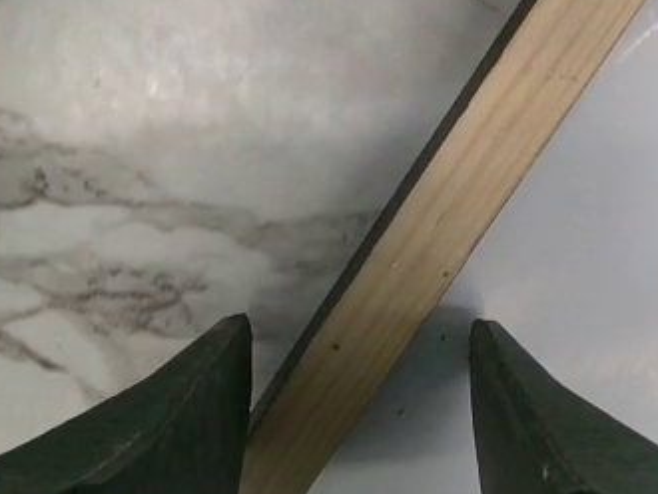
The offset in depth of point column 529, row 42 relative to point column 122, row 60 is -2 cm.
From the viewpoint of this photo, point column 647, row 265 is 15 cm away.
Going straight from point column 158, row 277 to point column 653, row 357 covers 10 cm.
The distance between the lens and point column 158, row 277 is 16 cm.
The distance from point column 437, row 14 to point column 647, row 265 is 6 cm.
